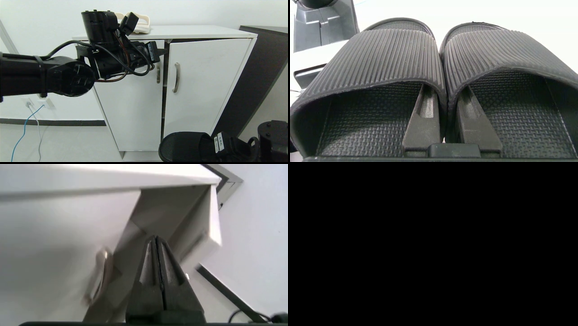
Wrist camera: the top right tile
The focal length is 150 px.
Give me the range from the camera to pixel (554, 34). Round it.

14 inches

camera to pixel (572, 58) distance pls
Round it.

13 inches

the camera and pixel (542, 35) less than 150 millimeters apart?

No

